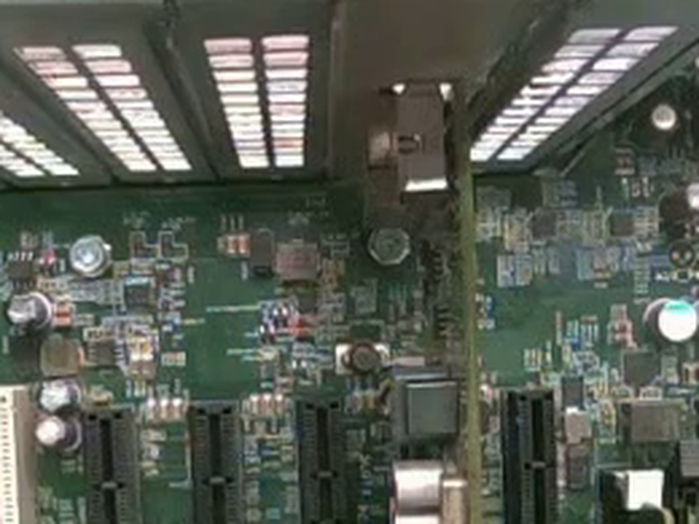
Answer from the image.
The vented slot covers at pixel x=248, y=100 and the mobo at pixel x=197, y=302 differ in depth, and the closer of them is the vented slot covers.
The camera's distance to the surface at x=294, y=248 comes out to 21.2 cm.
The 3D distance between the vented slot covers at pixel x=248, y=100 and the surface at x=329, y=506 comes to 8.8 cm.
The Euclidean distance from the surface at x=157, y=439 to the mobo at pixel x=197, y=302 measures 2.8 cm.
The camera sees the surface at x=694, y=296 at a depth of 21.6 cm.
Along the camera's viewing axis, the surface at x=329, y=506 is 20.1 cm out.
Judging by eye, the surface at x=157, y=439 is 20.8 cm from the camera.
